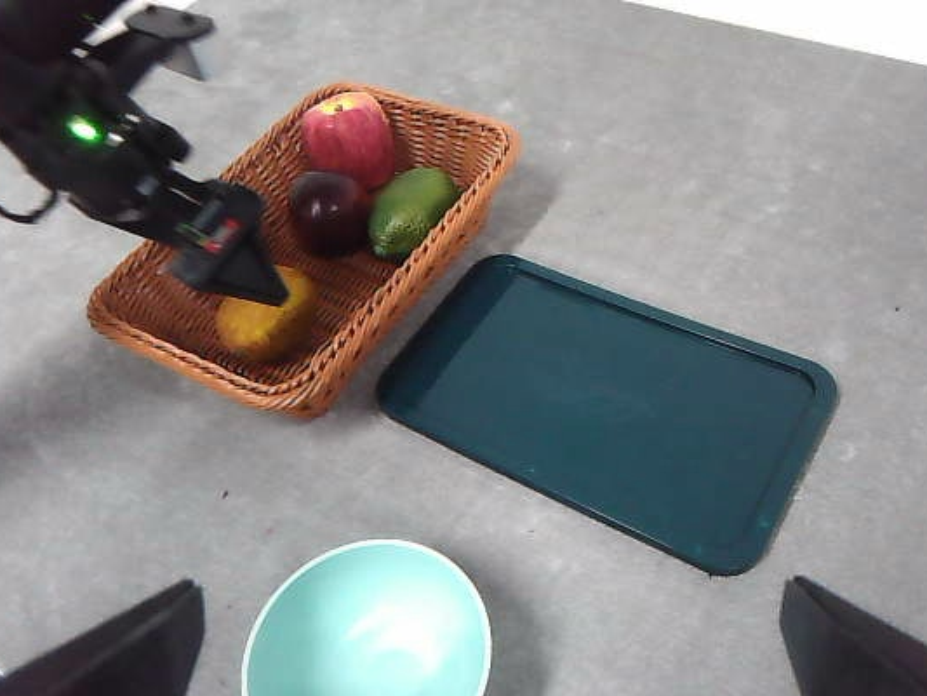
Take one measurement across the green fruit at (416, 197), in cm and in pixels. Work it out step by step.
Physical span ≈ 7.7 cm
Edges: (373, 249), (441, 168)
Span in pixels = sqrt((441 - 373)^2 + (249 - 168)^2) = 106 px
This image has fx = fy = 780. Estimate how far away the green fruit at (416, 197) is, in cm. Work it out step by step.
Distance = focal length * physical span / span in pixels = 780 * 7.7 / 106 = 56.7 cm
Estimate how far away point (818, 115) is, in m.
0.66
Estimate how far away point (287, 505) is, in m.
0.49
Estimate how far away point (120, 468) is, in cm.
52.0
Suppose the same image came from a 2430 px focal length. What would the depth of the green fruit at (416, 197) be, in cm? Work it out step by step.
Distance = focal length * physical span / span in pixels = 2430 * 7.7 / 106 = 176.5 cm
